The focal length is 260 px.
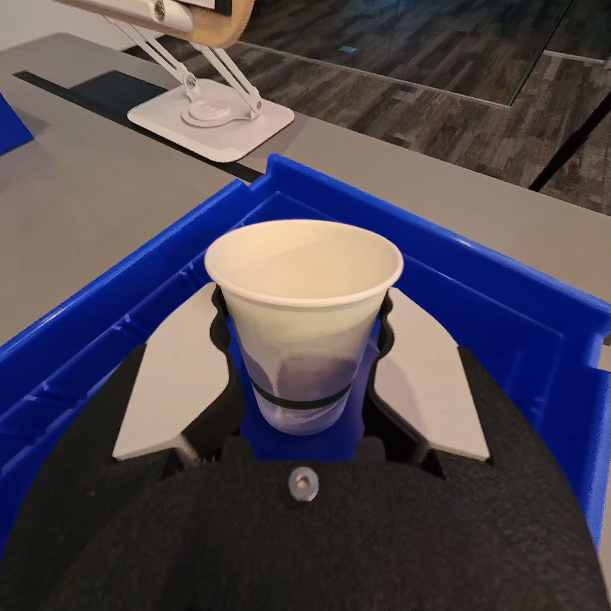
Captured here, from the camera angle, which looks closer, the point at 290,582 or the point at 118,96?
the point at 290,582

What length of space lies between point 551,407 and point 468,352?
0.238 ft

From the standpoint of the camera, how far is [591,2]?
3.061 metres

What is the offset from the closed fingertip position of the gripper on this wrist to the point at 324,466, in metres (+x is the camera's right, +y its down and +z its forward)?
(0.004, 0.042, -0.092)

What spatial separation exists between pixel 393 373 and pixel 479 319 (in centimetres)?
12.0

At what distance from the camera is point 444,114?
1840 millimetres

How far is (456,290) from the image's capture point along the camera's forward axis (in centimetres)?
15.8

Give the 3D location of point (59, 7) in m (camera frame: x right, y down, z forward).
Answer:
(-1.860, -2.247, 1.935)

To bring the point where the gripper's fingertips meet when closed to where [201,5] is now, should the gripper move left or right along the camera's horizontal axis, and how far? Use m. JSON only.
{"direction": "left", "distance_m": 0.083}

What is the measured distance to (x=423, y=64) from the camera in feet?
7.499

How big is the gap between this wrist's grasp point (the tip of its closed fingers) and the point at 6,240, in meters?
0.354

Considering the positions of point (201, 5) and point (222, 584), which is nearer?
point (222, 584)

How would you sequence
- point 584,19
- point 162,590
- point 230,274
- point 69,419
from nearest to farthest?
1. point 162,590
2. point 230,274
3. point 69,419
4. point 584,19

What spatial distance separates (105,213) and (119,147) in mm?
135

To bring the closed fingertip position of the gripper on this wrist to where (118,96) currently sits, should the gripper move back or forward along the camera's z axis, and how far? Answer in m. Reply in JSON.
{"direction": "forward", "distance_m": 0.291}

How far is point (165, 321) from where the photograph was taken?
3.76 inches

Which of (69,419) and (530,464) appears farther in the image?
(69,419)

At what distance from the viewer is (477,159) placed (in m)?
1.562

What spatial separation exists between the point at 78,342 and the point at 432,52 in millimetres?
3605

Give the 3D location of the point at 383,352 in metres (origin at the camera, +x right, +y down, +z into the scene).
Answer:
(0.028, 0.017, 0.093)

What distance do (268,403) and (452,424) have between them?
3.91 inches

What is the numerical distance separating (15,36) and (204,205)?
3.217 m

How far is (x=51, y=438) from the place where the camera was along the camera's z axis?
0.467ft

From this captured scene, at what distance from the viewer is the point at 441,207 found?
0.301 metres

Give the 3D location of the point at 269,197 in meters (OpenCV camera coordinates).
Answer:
(-0.027, -0.081, 0.193)

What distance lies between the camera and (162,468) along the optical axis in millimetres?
54

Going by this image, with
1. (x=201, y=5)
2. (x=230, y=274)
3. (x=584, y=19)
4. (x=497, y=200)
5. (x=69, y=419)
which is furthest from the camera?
(x=584, y=19)
